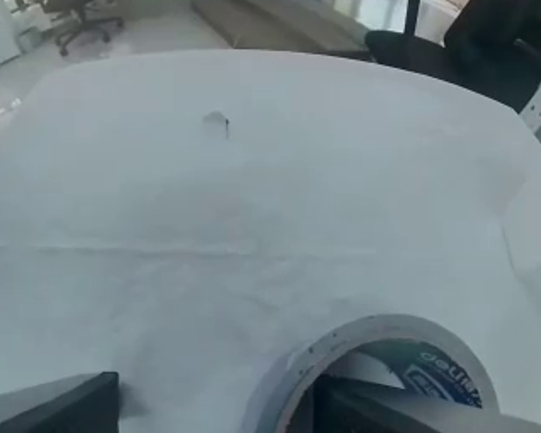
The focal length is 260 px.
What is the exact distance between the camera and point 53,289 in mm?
108

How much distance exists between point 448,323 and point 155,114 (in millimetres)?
243

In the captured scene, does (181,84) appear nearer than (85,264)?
No

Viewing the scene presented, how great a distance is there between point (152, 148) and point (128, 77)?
0.365 ft

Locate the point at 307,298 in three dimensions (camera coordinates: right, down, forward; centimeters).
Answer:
(1.9, 4.1, 12.6)

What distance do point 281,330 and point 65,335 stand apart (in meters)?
0.112

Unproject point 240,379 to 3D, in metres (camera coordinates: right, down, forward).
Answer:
(-0.011, 0.073, 0.101)

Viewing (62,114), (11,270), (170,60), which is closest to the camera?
(11,270)

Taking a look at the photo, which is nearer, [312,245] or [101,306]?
[101,306]

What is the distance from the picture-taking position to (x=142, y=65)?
0.735ft

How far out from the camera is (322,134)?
19.2 cm

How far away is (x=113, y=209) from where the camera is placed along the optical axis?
0.458 ft

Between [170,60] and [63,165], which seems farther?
[170,60]

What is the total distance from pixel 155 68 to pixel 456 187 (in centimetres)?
28.1

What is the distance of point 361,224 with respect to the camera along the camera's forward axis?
15.5cm

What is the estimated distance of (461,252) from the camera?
0.508 feet

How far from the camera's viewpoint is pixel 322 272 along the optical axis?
0.443 feet

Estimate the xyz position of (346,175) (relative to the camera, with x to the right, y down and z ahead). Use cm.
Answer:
(5.0, -2.7, 17.4)

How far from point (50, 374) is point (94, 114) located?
20.0cm

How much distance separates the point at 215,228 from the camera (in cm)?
14.1

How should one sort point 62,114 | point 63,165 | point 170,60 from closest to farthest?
point 63,165 → point 62,114 → point 170,60

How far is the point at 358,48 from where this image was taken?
143.7 centimetres

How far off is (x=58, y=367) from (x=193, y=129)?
0.575 ft
